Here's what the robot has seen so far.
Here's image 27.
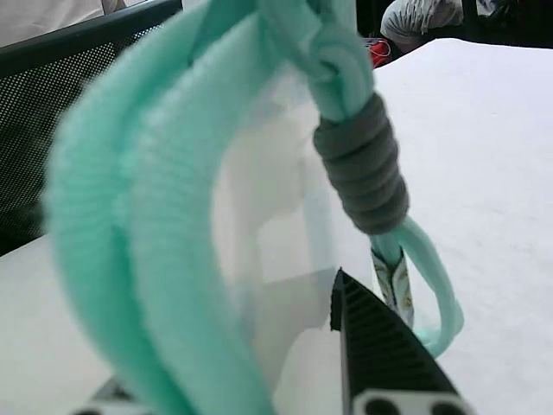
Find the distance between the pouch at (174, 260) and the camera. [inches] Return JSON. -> {"answer_in": 4.4}
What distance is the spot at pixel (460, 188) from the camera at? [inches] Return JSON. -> {"answer_in": 12.4}
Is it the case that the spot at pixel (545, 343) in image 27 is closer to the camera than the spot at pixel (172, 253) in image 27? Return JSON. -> {"answer": false}
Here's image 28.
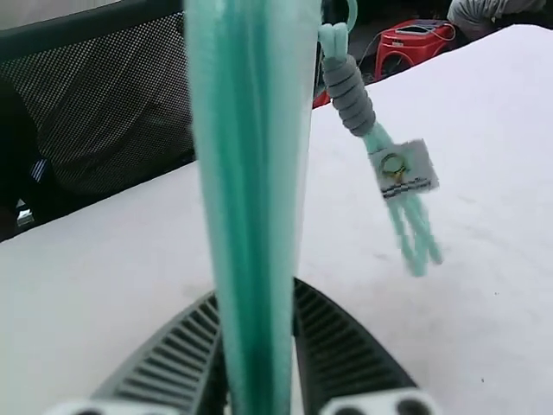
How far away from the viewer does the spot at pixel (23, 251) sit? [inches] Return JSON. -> {"answer_in": 16.0}
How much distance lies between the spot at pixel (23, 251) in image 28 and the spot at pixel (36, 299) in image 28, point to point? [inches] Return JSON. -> {"answer_in": 3.4}
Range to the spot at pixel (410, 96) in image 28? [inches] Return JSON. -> {"answer_in": 17.3}
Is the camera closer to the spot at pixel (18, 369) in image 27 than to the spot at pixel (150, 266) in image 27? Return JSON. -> {"answer": false}
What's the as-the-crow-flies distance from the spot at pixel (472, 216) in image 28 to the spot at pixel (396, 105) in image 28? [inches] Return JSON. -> {"answer_in": 7.4}
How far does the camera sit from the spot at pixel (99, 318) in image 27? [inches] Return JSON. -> {"answer_in": 4.4}
